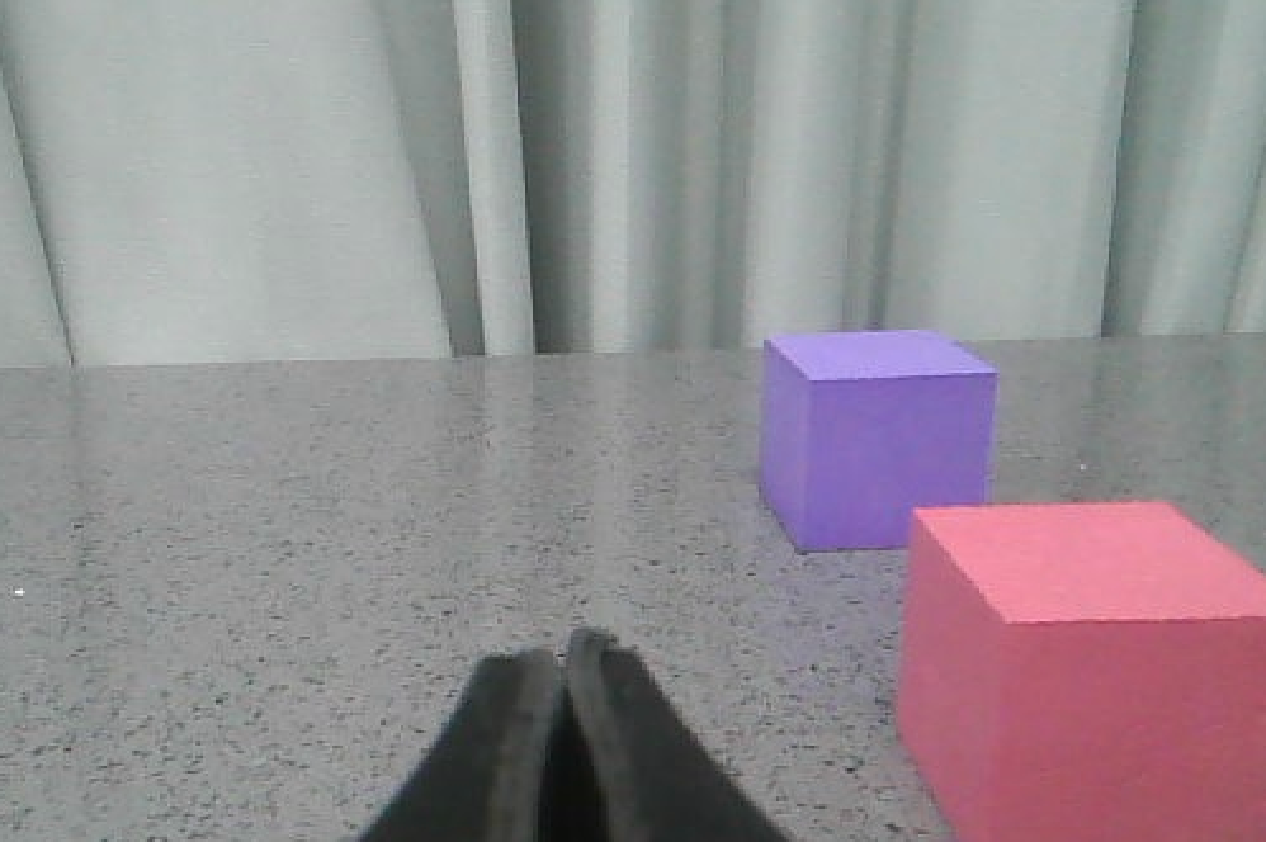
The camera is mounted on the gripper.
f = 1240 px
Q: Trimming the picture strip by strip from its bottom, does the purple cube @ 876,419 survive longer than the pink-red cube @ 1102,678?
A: Yes
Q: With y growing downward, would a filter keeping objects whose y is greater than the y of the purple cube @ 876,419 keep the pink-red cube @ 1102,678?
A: Yes
